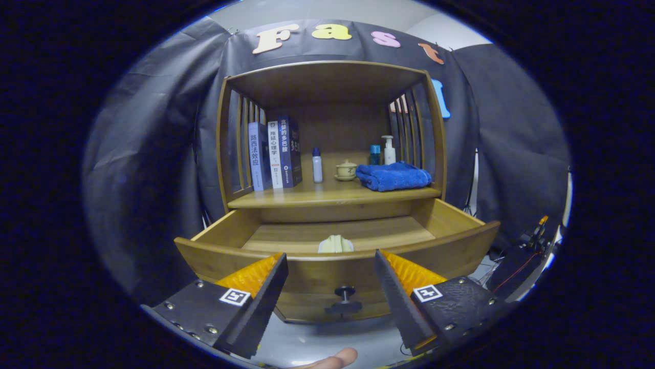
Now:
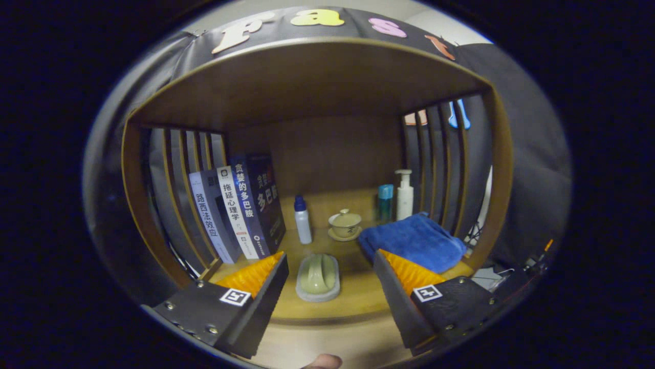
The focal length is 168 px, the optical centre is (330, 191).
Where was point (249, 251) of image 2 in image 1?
[277, 180]
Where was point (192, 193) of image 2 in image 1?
[248, 135]
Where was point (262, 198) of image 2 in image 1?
[293, 144]
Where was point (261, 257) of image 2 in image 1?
[285, 184]
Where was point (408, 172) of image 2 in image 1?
[390, 137]
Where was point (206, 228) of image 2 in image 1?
[251, 159]
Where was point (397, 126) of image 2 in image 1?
[385, 111]
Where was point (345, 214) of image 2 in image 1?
[346, 163]
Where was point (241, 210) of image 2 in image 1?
[279, 148]
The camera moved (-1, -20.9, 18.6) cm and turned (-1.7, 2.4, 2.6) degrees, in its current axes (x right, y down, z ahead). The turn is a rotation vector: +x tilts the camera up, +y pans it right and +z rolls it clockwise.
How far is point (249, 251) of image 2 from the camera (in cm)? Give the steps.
In image 1: (277, 180)
Lens distortion: too large to triangulate
Depth by eye ≈ 33.0 cm
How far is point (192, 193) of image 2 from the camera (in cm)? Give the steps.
In image 1: (248, 135)
Lens distortion: too large to triangulate
Depth by eye ≈ 25.4 cm
